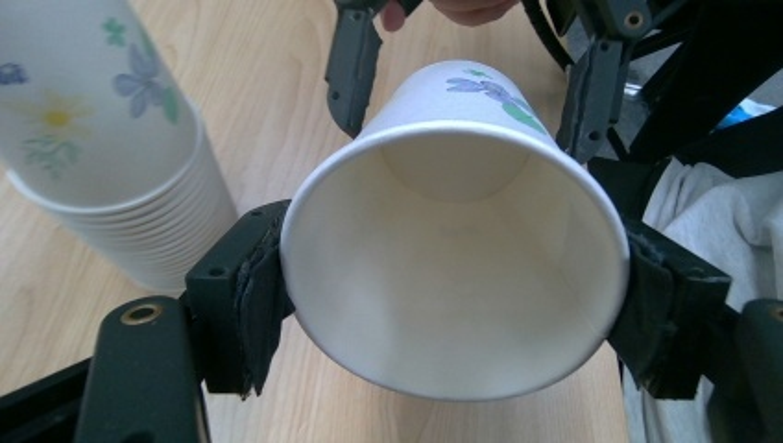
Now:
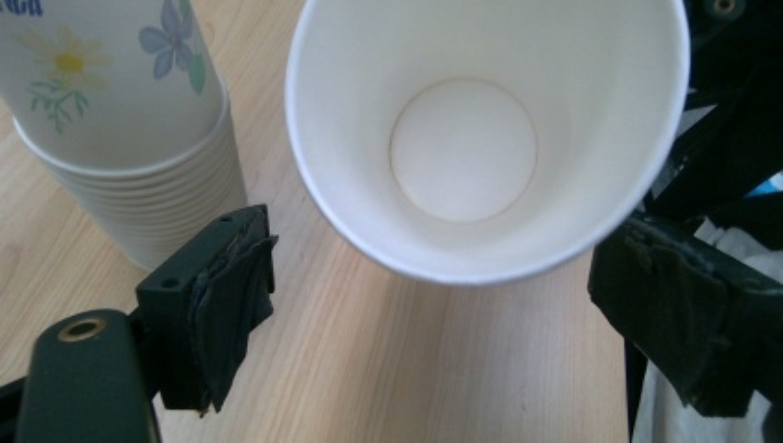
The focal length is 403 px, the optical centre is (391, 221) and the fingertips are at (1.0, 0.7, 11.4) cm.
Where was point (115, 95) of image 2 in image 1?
[101, 139]
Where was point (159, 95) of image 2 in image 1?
[139, 131]
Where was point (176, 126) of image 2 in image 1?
[159, 156]
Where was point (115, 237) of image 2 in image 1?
[119, 265]
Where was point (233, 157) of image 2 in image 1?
[216, 173]
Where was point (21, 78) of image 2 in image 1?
[15, 138]
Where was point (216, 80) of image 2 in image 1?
[187, 104]
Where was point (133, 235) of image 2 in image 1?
[136, 260]
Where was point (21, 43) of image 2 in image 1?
[11, 108]
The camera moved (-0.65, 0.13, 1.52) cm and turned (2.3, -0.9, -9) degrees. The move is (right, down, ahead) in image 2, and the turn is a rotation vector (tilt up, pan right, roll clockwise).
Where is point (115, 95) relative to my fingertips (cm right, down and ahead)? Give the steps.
In image 1: (101, 139)
Lens distortion: small
Corrected for the turn = (101, 139) rotated by (-2.3, 0.9, 9) degrees = (128, 114)
Parallax in y = 114 - 95 = 19 px
Pixels from centre = 114 - 221 = -107 px
Depth = (focal length * move down - pixels from centre * move ahead) / parallax = (403 * 0.13 - (-107) * 1.52) / 19 = (52.39 - (-162.64)) / 19 = 215.03 / 19 = 11.3 cm
Right of the camera = (x - centre x) * depth / focal length = (115 - 391) * 11.3 / 403 = -7.7 cm
Down from the camera = (y - centre y) * depth / focal length = (95 - 221) * 11.3 / 403 = -3.5 cm
From the fingertips = (right, down, depth) - fingertips = (-7.7, -3.5, 11.3) - (1.0, 0.7, 11.4) = (-8.7, -4.2, -0.1) cm
Between the fingers? no
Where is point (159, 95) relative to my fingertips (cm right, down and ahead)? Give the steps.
In image 1: (139, 131)
Lens distortion: small
Corrected for the turn = (139, 131) rotated by (-2.3, 0.9, 9) degrees = (166, 112)
Parallax in y = 112 - 95 = 17 px
Pixels from centre = 112 - 221 = -109 px
Depth = (focal length * move down - pixels from centre * move ahead) / parallax = (403 * 0.13 - (-109) * 1.52) / 17 = (52.39 - (-165.68)) / 17 = 218.07 / 17 = 12.8 cm
Right of the camera ≈ -7.5 cm
Down from the camera ≈ -4.1 cm
From the fingertips = (right, down, depth) - fingertips = (-7.5, -4.1, 12.8) - (1.0, 0.7, 11.4) = (-8.5, -4.8, 1.4) cm
Between the fingers? no
